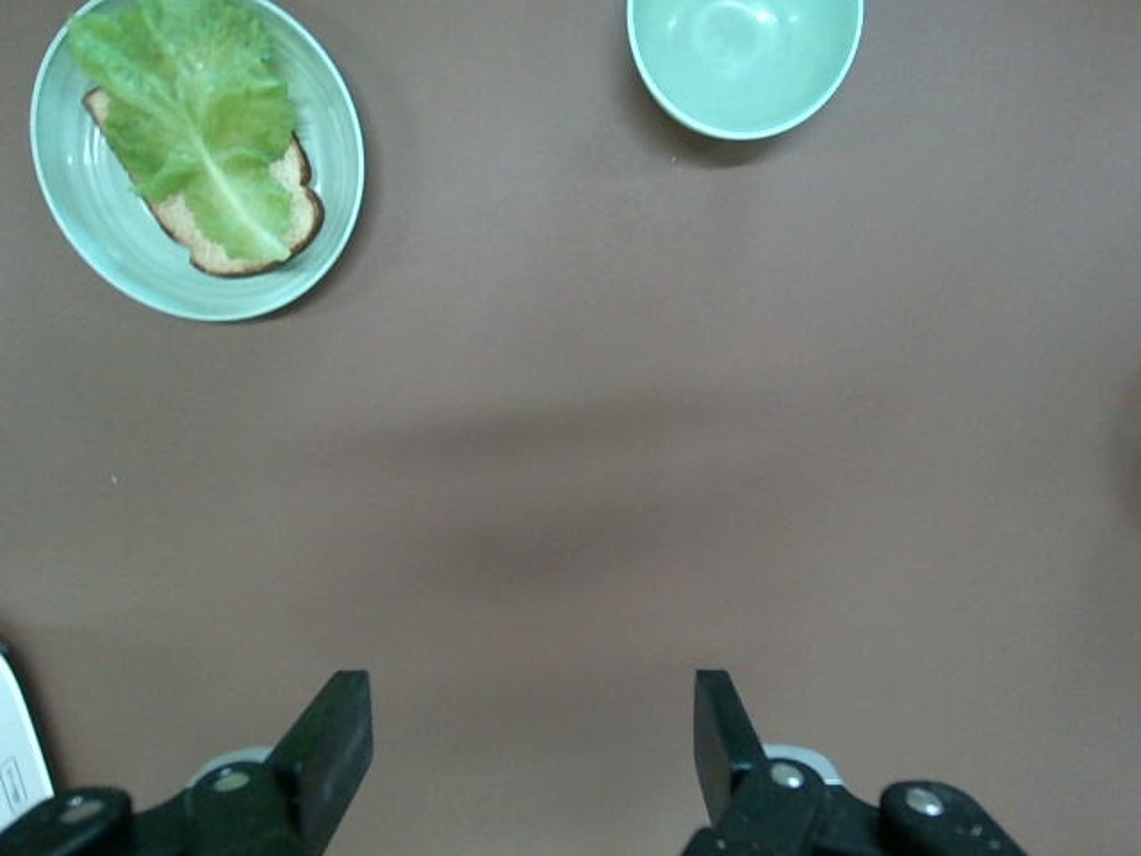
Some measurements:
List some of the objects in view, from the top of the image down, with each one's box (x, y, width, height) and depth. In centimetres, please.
light green bowl: [628, 0, 235, 141], 43.3 cm
light green plate: [30, 0, 335, 321], 43.7 cm
green lettuce leaf: [66, 0, 230, 260], 40.8 cm
bread slice: [84, 87, 240, 191], 43.1 cm

